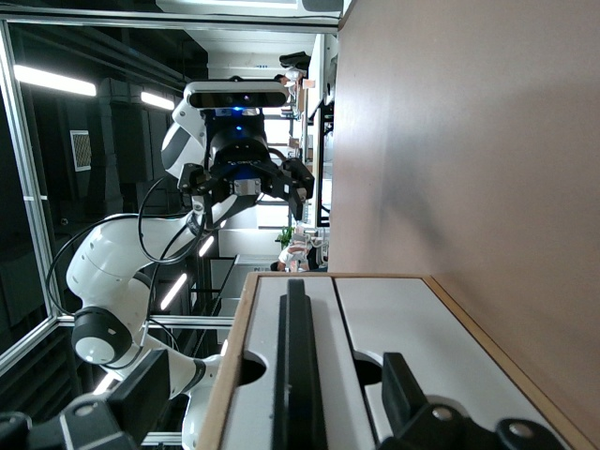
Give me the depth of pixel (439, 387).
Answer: Looks like 22.4 centimetres.
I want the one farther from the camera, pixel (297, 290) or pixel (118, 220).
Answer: I think pixel (118, 220).
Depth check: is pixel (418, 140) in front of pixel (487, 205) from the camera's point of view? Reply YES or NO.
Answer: NO
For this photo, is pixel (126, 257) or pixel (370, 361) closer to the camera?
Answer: The nearer one is pixel (370, 361).
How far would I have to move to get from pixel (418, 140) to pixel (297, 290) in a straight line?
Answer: Somewhere around 26.8 centimetres.
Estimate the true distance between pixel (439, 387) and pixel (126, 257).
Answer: About 52.3 centimetres, straight-line.
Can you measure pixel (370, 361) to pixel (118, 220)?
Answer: Looks like 50.2 centimetres.
